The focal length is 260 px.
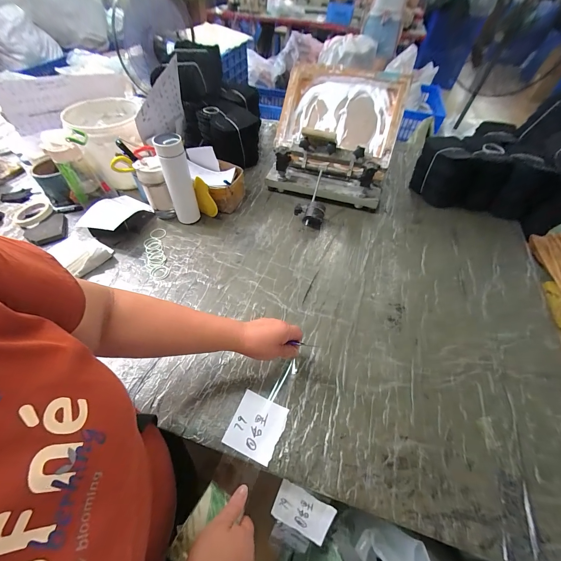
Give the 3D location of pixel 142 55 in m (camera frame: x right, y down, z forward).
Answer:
(-0.588, -0.960, 1.095)

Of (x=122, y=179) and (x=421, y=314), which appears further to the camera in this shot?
(x=122, y=179)

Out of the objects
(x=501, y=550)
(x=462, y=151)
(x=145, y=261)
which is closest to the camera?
(x=501, y=550)

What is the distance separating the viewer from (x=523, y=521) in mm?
368

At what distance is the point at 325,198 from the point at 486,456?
704 mm

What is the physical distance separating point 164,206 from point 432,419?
799 mm

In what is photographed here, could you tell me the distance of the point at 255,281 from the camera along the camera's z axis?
0.638 m

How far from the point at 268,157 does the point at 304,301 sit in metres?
0.672

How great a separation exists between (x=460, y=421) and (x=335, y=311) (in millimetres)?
292

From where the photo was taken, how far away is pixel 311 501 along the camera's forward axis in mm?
405

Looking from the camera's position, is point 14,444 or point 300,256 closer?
point 14,444

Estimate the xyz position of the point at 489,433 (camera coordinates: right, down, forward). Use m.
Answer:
(0.355, 0.260, 0.436)

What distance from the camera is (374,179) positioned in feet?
2.672

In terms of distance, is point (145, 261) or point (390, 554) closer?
point (390, 554)

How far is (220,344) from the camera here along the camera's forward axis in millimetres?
413

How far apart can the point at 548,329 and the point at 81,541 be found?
81.6 cm

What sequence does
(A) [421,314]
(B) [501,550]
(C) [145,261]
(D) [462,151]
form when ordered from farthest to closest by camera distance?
(D) [462,151], (C) [145,261], (A) [421,314], (B) [501,550]

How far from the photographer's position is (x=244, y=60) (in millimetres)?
1542

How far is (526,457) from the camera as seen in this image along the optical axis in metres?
0.416

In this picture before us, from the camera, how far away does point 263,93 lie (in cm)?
222.5

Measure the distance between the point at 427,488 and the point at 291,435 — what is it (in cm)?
21.8

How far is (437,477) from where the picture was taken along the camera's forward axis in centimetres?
39.9

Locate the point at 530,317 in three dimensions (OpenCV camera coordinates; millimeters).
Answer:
(565, 83, 579)
